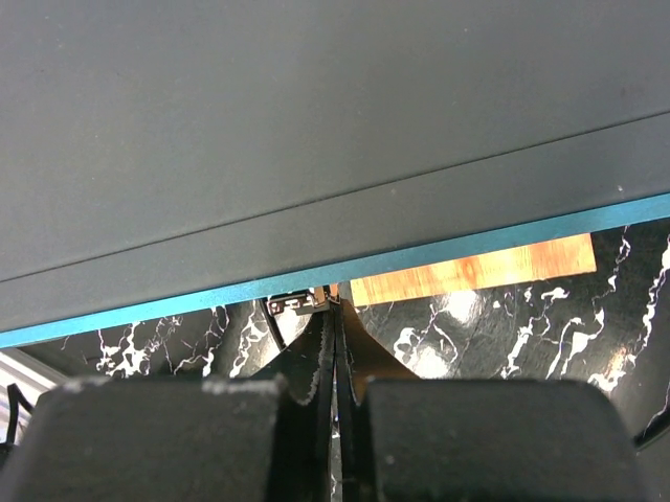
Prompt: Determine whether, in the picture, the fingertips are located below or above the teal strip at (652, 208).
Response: Below.

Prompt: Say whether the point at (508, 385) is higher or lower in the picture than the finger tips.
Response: Lower.

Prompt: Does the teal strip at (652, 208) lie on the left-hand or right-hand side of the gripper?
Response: Right.

